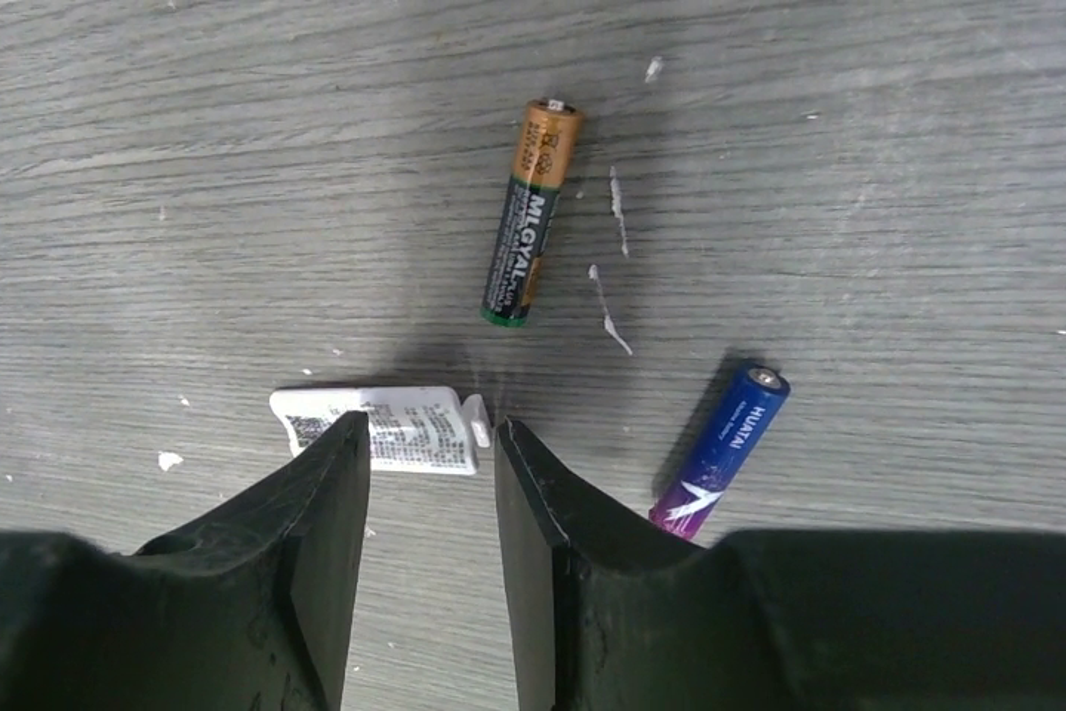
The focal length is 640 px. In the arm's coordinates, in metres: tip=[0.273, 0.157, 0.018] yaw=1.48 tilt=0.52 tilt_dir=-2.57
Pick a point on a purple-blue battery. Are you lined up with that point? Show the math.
Purple-blue battery: pixel (755, 396)
Going straight down, the gripper lands at: (436, 420)
Offset right in the picture ≈ 0.065 m
Offset up in the picture ≈ 0.023 m
Picture right, in the arm's axes = (cos(yaw), sin(yaw)) = (cos(1.48), sin(1.48)) = (0.091, 0.996)
Picture up, in the arm's axes = (-sin(yaw), cos(yaw)) = (-0.996, 0.091)
Move = offset right × picture right + offset up × picture up = 0.065 × (0.091, 0.996) + 0.023 × (-0.996, 0.091) = (-0.017, 0.067) m
New position = tip + move = (0.273, 0.157) + (-0.017, 0.067) = (0.256, 0.224) m
Length of the move = √((-0.017)² + 0.067²) = 0.069 m
Lined up (within 0.02 m)? 0.069 ≥ 0.02, so no
